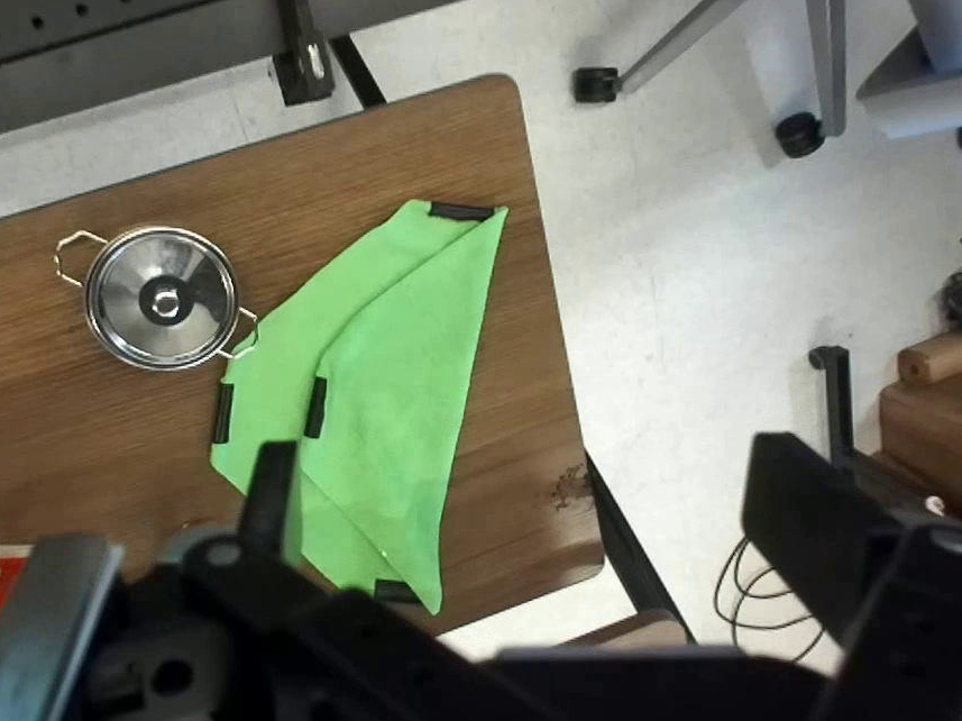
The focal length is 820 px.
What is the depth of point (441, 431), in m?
0.64
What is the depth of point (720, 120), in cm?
132.6
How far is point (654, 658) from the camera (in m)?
0.10
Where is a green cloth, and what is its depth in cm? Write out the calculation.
Position in the image: (374, 329)
Edge pixels: (227, 370), (464, 409)
Size in the image = √((464 - 227)² + (409 - 370)²) = 240 px
Real size ≈ 18.2 cm
Depth = focal length × real size / size in the image = 820 × 18.2 / 240 = 62.2 cm
